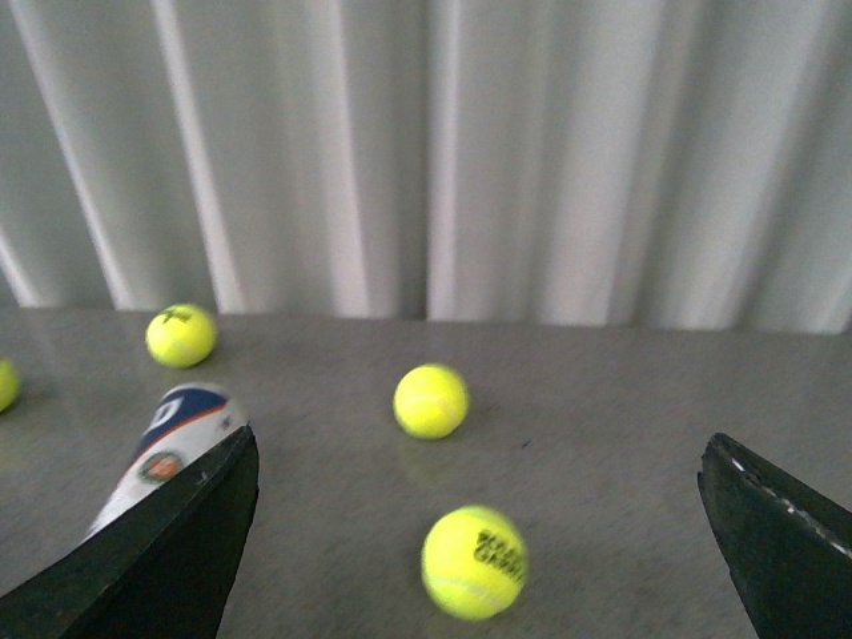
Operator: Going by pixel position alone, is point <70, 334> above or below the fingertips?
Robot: above
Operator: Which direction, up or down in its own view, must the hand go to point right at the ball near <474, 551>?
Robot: down
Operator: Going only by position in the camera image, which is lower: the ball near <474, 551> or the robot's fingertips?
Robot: the ball near <474, 551>
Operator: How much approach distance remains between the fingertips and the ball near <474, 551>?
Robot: 136 millimeters
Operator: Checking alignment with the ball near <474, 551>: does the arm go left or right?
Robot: right
